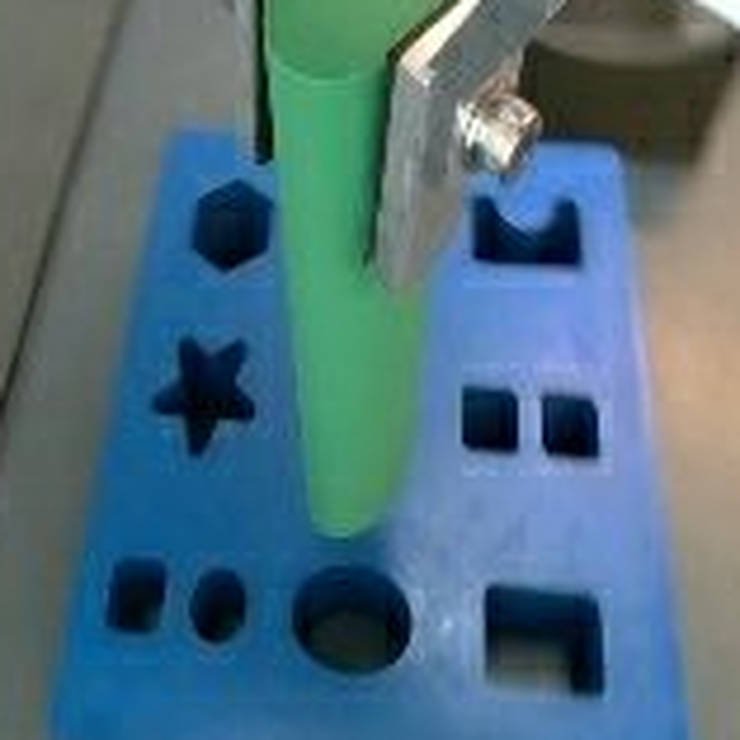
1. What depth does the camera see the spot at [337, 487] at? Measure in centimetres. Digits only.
23.3
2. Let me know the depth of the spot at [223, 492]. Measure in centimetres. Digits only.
30.1
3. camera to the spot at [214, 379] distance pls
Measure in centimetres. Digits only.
33.8
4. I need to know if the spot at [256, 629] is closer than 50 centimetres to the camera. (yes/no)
Yes.
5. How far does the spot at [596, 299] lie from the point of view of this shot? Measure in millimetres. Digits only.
338
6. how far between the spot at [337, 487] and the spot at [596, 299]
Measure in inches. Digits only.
6.3
